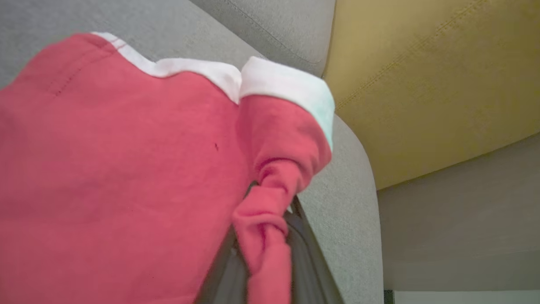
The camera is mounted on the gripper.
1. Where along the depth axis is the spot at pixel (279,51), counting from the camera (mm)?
402
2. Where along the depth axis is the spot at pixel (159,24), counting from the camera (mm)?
203
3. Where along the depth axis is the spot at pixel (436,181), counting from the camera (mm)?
485
